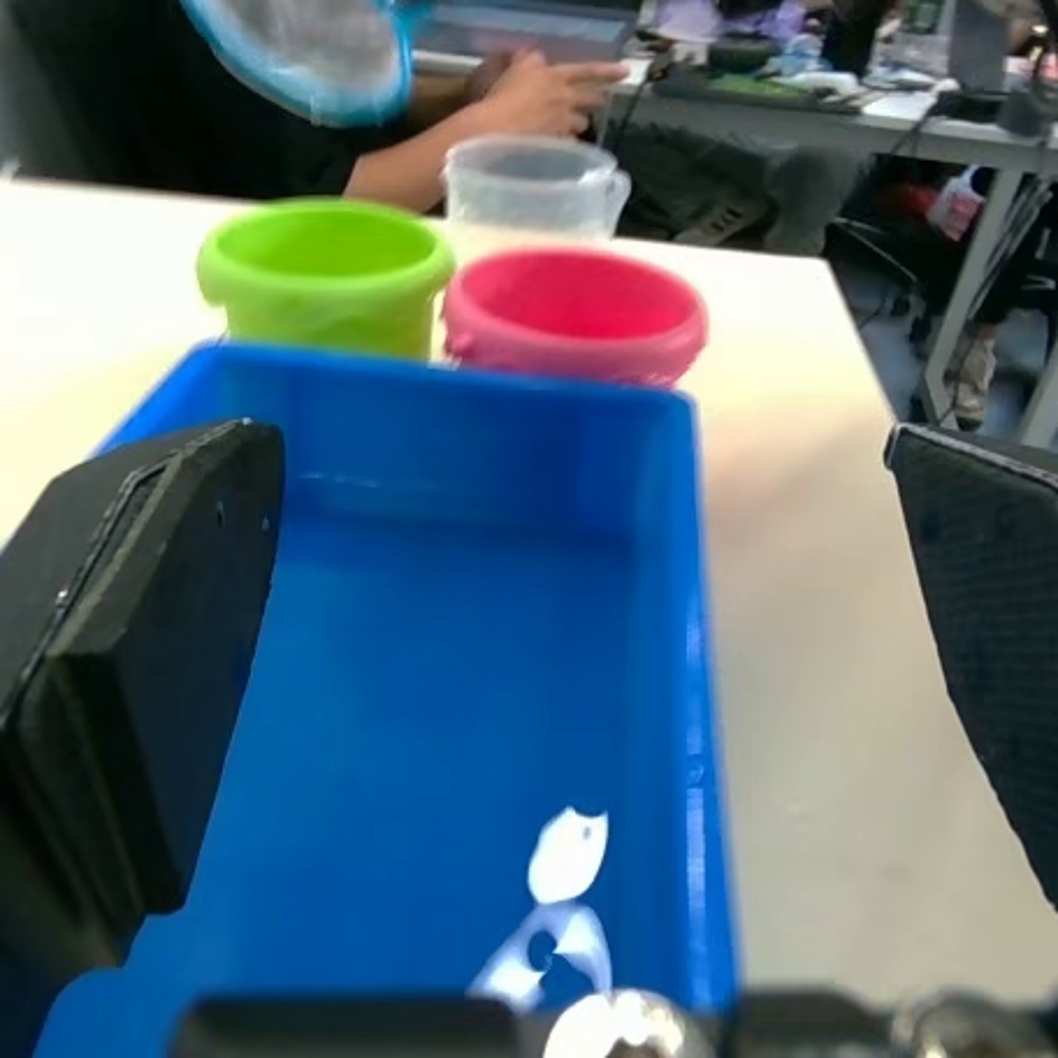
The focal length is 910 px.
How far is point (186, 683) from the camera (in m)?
0.069
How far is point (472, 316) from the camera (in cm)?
36.7
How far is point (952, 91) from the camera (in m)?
1.131
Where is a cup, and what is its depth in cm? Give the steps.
Pixel: (370, 298)
Opposite edges: (198, 259), (442, 286)
Size in pixels = sqrt((442 - 198)^2 + (286 - 259)^2) = 245 px
Actual size: about 10.6 cm
Distance = focal length * actual size / size in pixels = 910 * 10.6 / 245 = 39.4 cm
